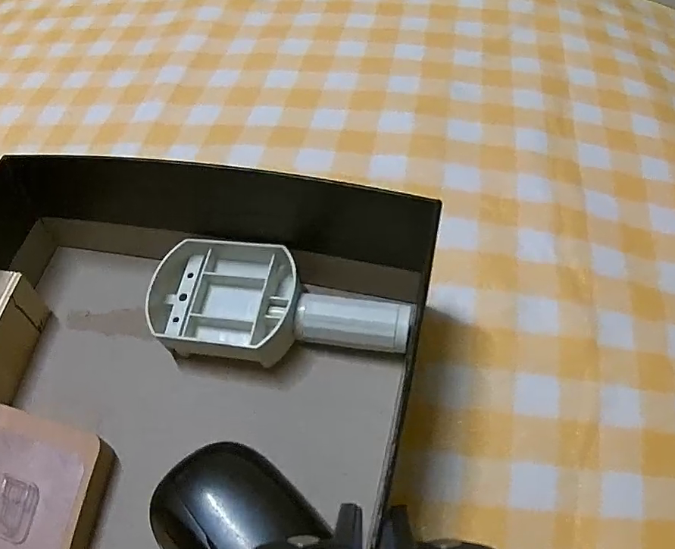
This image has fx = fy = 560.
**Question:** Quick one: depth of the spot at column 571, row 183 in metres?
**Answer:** It's roughly 0.290 m from the lens.

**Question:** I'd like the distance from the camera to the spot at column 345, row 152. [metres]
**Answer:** I'd say 0.305 m.

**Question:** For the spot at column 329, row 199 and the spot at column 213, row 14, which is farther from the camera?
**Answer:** Probably the spot at column 213, row 14.

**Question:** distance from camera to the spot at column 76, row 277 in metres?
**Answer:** 0.262 m or so.

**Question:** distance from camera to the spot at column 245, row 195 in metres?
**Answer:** Maybe 0.220 m.

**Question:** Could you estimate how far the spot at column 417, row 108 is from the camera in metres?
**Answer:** Close to 0.325 m.

